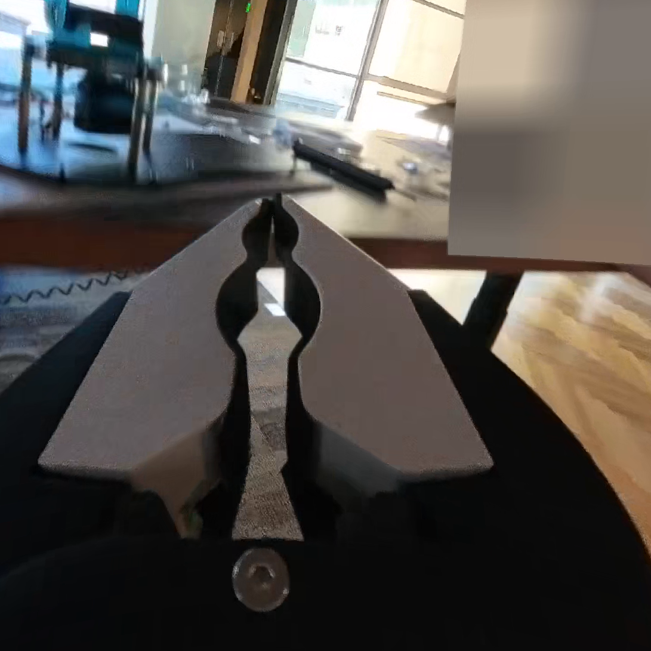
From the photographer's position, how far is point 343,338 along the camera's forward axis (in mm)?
87

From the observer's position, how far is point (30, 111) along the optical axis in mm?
318

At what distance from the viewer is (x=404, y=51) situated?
14.382 ft

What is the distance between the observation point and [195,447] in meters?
0.071

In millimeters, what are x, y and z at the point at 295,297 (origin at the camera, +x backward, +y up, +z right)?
(-105, 7, -7)

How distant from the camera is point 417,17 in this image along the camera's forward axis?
13.926ft

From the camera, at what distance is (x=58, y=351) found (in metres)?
0.080

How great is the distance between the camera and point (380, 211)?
1.352 ft

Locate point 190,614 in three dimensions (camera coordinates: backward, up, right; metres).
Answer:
(-0.052, -0.028, -0.014)

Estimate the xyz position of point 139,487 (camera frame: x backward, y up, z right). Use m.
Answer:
(-0.066, -0.021, -0.025)

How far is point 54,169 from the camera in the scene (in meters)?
0.266

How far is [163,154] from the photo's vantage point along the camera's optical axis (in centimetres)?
36.7
